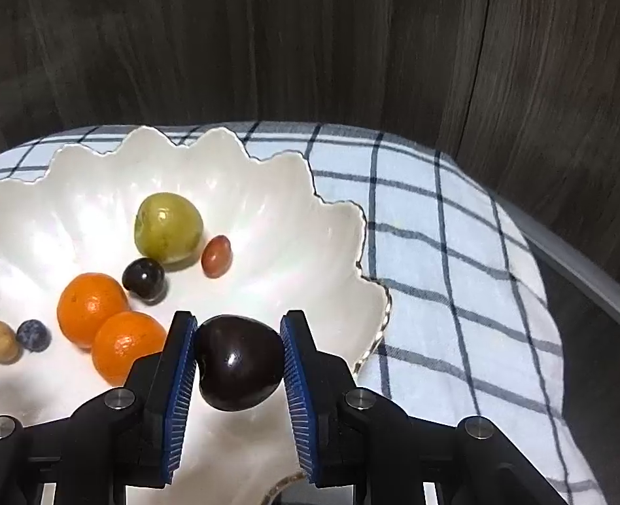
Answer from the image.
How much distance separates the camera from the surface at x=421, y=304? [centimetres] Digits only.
26.4

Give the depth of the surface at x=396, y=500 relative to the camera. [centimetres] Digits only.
5.5

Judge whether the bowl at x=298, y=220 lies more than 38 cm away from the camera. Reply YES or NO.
NO.

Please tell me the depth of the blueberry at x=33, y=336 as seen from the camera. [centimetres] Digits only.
20.5

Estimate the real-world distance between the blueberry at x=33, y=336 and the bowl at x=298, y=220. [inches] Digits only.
7.4

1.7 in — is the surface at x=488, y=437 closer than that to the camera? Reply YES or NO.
NO.

